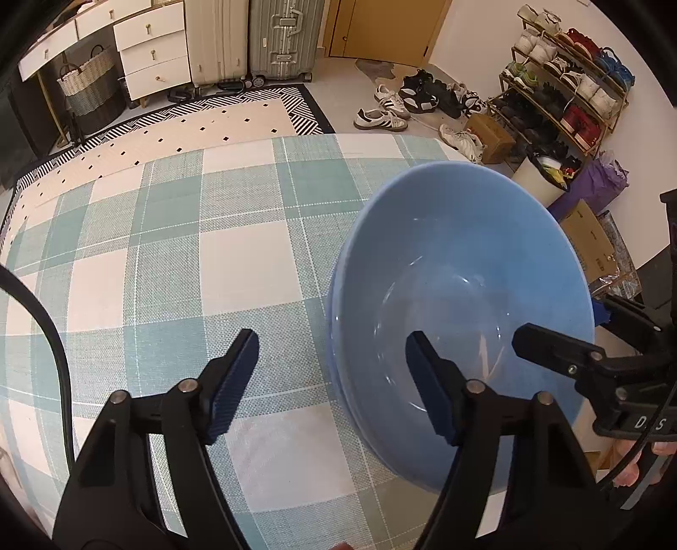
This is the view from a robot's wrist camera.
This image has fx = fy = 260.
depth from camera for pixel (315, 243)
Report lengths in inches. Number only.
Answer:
10.1
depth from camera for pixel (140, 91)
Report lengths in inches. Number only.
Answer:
40.3
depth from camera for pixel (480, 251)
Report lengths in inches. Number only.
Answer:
8.9
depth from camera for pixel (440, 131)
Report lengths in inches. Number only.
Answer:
51.8
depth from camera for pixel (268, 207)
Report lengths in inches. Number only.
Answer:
10.5
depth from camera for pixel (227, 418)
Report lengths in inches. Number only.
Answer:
2.9
